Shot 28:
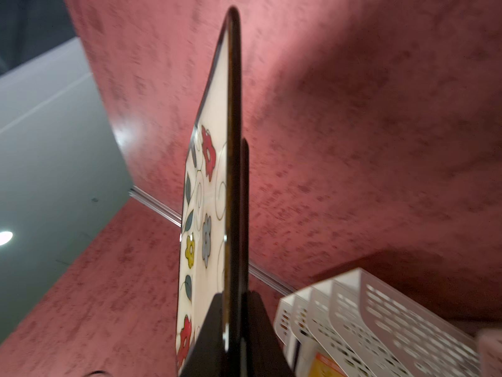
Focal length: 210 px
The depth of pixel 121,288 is 29 inches.
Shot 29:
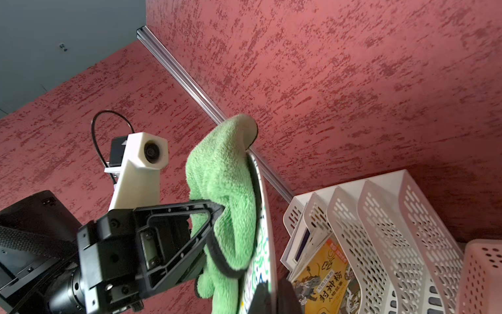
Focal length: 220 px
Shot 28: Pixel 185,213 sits 8 inches from the camera.
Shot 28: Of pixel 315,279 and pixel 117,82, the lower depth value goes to pixel 117,82.
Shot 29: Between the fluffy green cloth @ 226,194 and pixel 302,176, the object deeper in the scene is pixel 302,176.
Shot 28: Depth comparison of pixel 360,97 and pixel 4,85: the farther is pixel 4,85.
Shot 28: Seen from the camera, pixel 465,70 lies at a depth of 8 inches.
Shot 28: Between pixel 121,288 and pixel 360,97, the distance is 34 inches.
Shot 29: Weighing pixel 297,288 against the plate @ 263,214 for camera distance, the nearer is the plate @ 263,214.
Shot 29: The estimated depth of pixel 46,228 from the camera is 9 inches.
